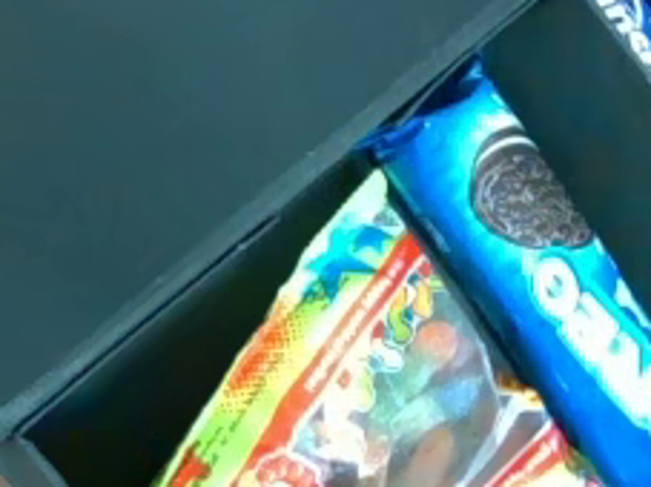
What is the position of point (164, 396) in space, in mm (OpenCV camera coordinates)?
(-48, 45, 274)

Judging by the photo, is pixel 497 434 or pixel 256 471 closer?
pixel 256 471

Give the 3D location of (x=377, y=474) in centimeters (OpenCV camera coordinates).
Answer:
(1.4, 6.6, 27.2)

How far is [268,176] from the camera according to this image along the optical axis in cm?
21.6

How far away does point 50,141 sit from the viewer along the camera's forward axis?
215 millimetres

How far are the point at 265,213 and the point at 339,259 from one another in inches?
2.72

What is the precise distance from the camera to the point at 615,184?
0.978 feet

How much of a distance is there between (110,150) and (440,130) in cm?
10.8

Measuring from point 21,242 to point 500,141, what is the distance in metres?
0.15

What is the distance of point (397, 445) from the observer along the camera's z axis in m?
0.28

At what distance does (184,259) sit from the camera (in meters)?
0.20

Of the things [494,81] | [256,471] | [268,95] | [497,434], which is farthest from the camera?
[494,81]

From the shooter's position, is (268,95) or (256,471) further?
(256,471)

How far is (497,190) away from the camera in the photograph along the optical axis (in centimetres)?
28.5

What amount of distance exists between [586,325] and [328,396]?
8.1 centimetres

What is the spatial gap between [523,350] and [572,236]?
0.125 ft

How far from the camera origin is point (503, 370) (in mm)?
290

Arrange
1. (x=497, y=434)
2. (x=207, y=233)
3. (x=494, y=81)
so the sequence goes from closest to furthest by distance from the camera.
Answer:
1. (x=207, y=233)
2. (x=497, y=434)
3. (x=494, y=81)

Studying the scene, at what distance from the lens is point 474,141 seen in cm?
28.3

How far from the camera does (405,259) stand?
289 millimetres

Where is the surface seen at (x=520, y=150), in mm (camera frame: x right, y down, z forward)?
(58, -29, 289)

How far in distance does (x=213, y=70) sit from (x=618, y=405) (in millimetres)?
158

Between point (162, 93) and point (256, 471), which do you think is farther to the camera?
point (256, 471)
